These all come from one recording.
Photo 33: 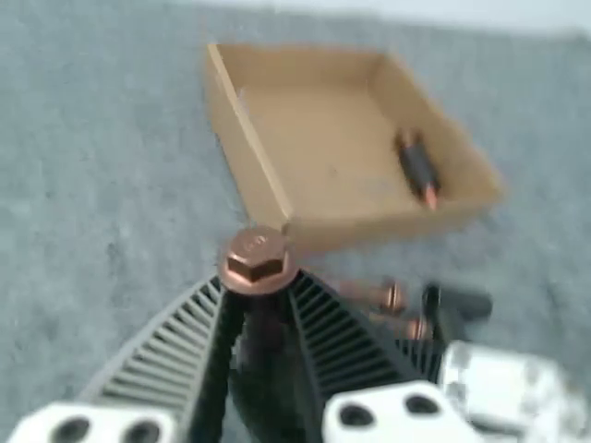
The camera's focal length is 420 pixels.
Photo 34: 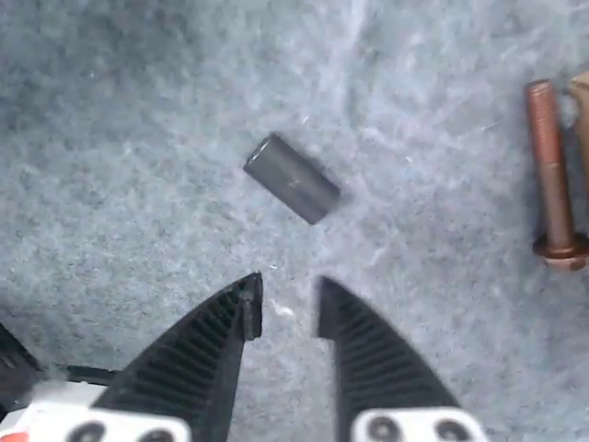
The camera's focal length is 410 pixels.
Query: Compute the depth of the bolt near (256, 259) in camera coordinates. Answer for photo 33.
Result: 11.0 cm
